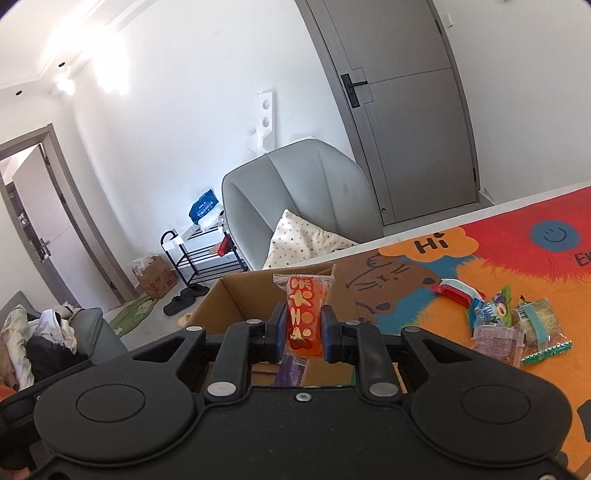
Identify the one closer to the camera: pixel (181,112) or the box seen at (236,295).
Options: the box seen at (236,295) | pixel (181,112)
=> the box seen at (236,295)
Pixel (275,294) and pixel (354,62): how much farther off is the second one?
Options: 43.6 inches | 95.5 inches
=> 43.6 inches
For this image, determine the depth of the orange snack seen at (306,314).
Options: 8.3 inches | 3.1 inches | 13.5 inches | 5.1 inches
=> 5.1 inches
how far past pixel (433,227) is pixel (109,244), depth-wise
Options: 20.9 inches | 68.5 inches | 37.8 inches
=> 68.5 inches
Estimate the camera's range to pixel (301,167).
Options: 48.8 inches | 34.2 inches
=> 34.2 inches
